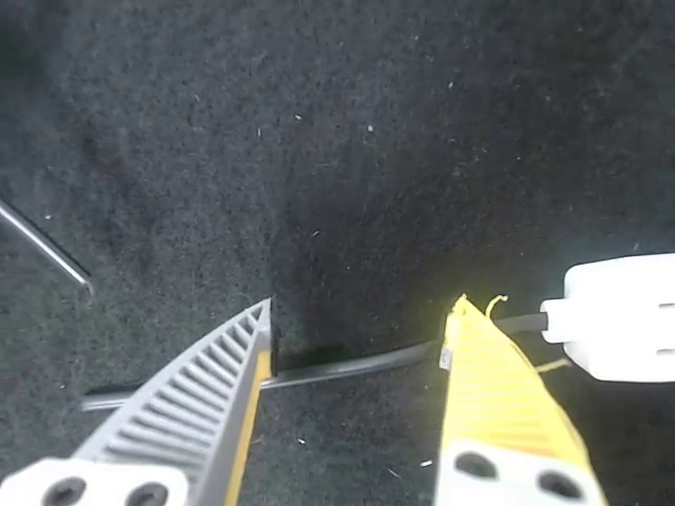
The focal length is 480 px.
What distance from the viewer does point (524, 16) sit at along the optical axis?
0.419ft

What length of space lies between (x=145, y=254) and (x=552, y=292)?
116 millimetres

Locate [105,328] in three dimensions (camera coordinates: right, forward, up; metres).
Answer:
(-0.063, 0.139, -0.024)

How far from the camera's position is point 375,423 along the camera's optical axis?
0.143m

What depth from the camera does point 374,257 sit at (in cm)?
13.6

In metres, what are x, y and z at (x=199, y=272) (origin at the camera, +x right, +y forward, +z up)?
(-0.036, 0.137, -0.008)

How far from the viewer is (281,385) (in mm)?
141

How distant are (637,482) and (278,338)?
11.9 cm

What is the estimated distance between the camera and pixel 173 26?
128 millimetres

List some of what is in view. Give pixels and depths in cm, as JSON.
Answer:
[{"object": "socket", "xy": [623, 315], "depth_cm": 12.2}]

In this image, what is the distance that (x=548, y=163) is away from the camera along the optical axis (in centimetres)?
13.3

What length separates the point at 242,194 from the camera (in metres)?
0.134

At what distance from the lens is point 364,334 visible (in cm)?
13.9

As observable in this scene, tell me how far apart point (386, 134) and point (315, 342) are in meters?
0.062

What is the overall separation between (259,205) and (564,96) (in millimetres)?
88
